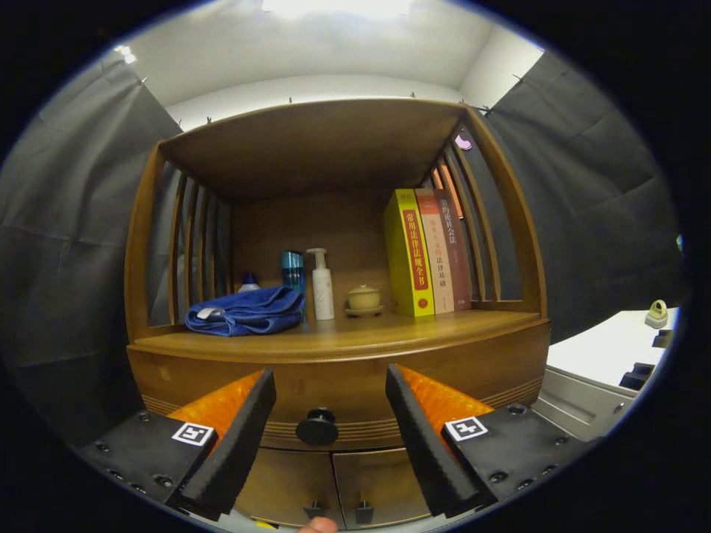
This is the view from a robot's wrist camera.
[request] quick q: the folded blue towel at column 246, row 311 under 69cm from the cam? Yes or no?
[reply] Yes
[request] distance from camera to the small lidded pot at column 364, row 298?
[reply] 51.9cm
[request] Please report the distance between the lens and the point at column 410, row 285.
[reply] 43.9cm
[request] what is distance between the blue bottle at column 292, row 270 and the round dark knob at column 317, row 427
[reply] 43.3cm
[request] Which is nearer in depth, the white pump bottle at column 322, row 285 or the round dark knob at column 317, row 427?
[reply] The round dark knob
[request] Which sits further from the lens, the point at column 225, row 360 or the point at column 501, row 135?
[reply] The point at column 501, row 135
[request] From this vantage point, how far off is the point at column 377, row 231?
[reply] 63.4cm
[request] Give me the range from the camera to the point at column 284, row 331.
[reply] 36.9cm
